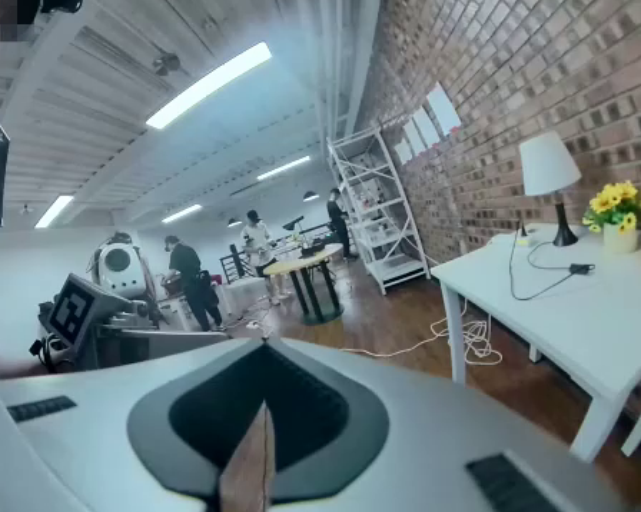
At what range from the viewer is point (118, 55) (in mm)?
776

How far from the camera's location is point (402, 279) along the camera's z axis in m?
2.619

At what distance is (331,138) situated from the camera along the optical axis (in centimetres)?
384.0

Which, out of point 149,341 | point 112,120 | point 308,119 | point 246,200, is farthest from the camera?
point 246,200

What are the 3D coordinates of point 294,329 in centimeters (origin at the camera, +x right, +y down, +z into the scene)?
(-27.7, 83.8, 241.2)

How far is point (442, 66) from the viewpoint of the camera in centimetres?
91.7

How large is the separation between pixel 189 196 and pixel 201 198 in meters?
0.260

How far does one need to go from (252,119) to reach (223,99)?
81.3cm

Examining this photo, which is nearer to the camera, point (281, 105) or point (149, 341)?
point (149, 341)

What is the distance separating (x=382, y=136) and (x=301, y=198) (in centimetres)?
247.4

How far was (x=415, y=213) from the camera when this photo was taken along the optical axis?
7.872 ft

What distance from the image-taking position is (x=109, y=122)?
1367 millimetres

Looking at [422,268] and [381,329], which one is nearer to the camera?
[381,329]

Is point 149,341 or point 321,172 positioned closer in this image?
point 149,341

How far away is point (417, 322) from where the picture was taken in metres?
1.860

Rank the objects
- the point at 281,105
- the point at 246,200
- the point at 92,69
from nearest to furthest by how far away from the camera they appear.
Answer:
the point at 92,69
the point at 281,105
the point at 246,200

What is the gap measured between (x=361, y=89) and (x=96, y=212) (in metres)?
5.420

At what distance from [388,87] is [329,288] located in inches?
87.31

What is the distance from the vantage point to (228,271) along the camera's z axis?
4.500 m

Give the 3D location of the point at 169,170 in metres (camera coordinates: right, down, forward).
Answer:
(-2.740, -1.553, 3.131)

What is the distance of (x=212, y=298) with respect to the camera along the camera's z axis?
2.784 m

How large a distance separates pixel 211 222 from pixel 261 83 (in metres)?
3.223

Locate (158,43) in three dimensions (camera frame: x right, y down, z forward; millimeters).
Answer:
(-1218, -1730, 914)
